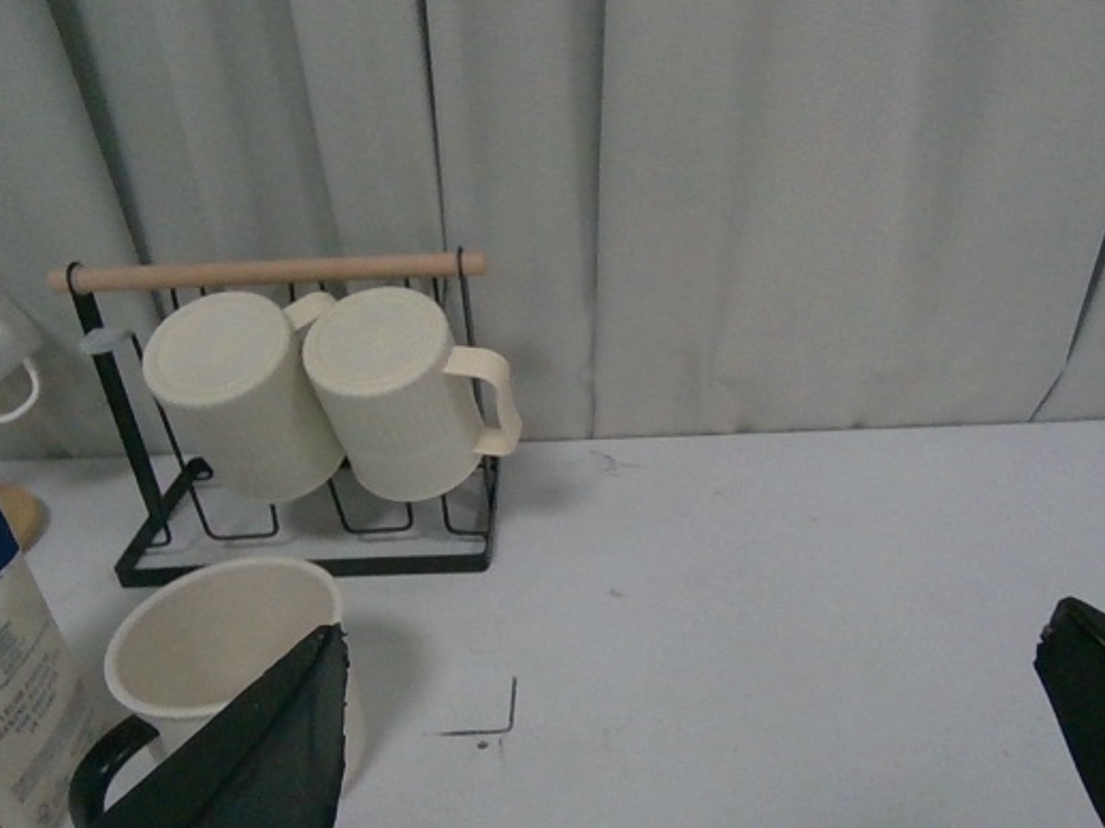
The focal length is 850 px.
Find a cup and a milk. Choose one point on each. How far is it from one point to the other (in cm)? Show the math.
Cup: pixel (387, 365), depth ≈ 41.4 cm
Milk: pixel (3, 715), depth ≈ 33.1 cm
Offset across the image ≈ 19.6 cm
Depth offset = 41.4 - 33.1 = 8.3 cm
Total distance = √(offset across the image² + depth offset²) = √(19.6² + 8.3²) = 21.3 cm
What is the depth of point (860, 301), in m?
0.569
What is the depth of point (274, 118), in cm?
48.9
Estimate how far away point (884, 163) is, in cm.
51.3
